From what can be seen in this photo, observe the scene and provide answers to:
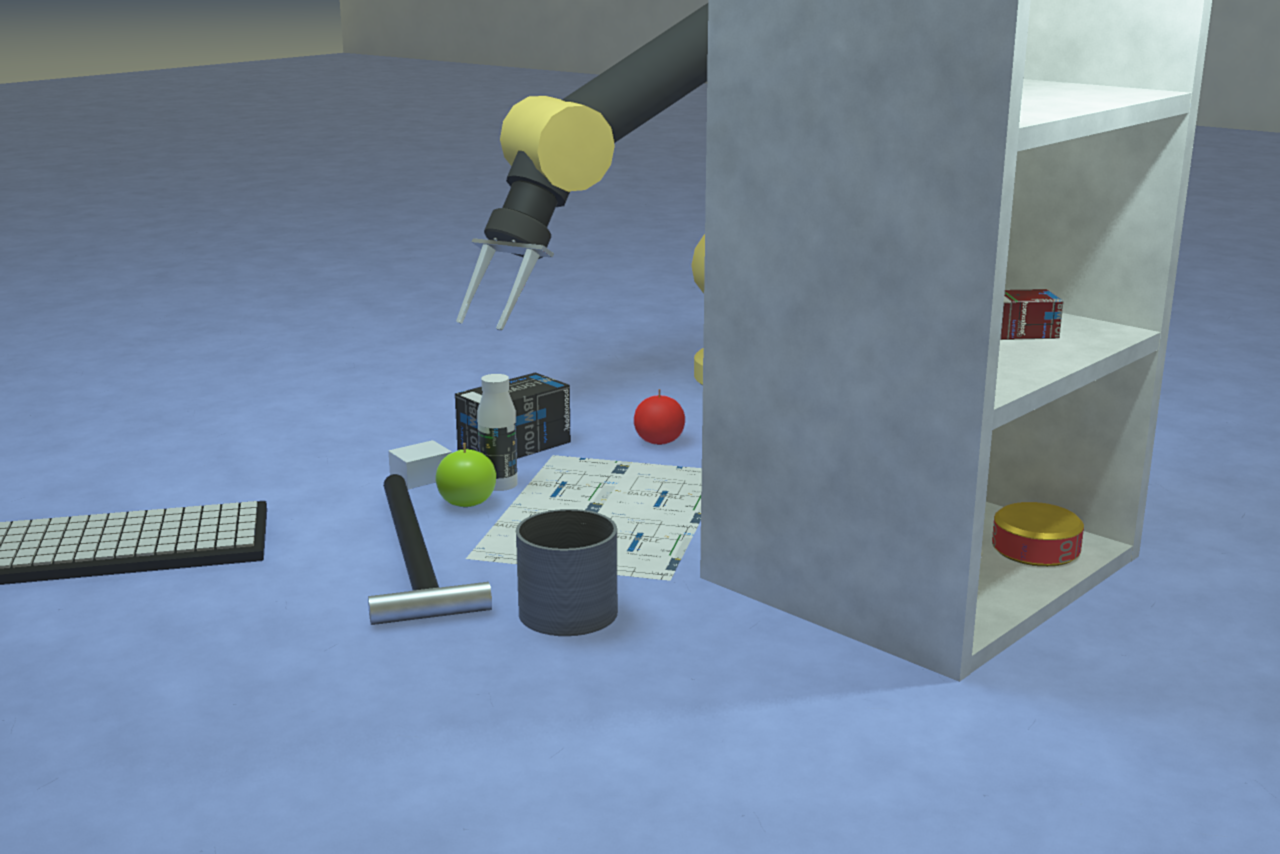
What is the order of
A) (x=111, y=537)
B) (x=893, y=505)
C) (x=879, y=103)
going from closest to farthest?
1. (x=879, y=103)
2. (x=893, y=505)
3. (x=111, y=537)

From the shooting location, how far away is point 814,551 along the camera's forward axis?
125.8 centimetres

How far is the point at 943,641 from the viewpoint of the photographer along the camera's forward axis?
46.58 inches

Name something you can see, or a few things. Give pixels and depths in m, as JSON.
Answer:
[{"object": "keyboard", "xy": [132, 542], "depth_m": 1.407}]

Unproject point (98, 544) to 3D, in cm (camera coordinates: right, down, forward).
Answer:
(-54.2, 11.8, 141.0)

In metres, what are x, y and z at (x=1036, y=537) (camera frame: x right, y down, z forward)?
(0.377, 0.105, 1.339)

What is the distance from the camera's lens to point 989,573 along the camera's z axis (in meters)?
1.34

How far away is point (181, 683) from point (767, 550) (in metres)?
0.53

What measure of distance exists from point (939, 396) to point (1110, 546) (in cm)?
38.1

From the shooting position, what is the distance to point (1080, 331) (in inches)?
52.12

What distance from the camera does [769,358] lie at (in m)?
1.24

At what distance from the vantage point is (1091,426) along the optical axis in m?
1.40

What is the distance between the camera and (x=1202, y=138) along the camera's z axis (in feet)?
13.38

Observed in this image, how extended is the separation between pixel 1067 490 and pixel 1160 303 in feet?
0.72

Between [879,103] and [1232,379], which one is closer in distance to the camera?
[879,103]

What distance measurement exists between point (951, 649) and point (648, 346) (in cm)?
100.8

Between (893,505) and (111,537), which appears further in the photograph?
(111,537)

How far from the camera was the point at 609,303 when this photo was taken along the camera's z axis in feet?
7.68
